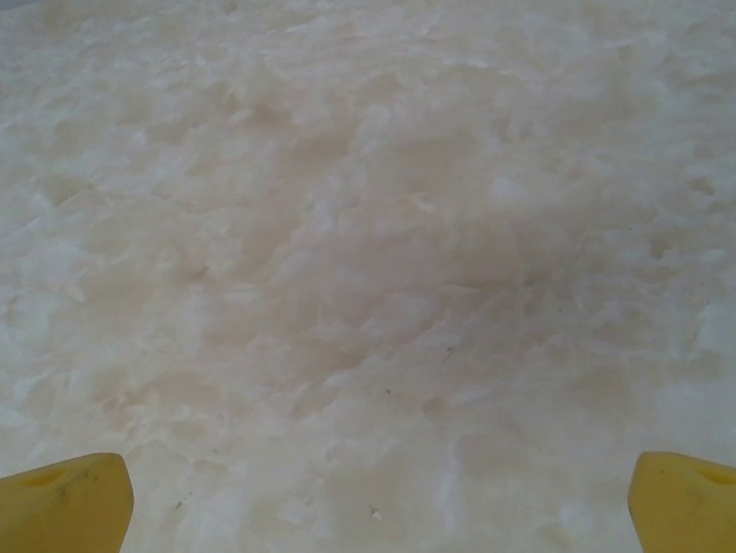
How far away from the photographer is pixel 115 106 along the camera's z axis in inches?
16.24

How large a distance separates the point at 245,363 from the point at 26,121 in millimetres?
311

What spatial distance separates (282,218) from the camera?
32.9 centimetres

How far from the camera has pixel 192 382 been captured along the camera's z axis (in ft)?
0.951

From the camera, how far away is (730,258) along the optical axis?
0.857 feet

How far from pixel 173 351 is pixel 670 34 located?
380mm

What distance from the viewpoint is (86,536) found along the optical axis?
8.1cm

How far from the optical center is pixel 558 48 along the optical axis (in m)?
0.350

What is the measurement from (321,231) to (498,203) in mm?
109

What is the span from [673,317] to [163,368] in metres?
0.280

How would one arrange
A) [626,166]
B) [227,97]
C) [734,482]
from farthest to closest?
[227,97], [626,166], [734,482]

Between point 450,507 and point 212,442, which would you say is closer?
point 450,507

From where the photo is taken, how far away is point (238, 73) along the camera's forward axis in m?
0.401

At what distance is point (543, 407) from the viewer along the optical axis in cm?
24.7

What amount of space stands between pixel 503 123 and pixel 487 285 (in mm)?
117

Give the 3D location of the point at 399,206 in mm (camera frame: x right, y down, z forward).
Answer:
(19, -43, 316)

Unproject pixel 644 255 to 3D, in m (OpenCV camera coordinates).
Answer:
(0.150, -0.011, 0.271)

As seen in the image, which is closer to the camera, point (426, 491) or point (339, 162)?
point (426, 491)

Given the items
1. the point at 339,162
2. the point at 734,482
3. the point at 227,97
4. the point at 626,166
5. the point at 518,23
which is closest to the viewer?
the point at 734,482

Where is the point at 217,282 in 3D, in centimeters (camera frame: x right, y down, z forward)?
(-9.3, 0.4, 31.7)

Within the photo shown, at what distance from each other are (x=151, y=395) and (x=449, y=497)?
175mm

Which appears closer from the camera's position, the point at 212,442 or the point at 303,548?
the point at 303,548

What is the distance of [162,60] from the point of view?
0.427 metres
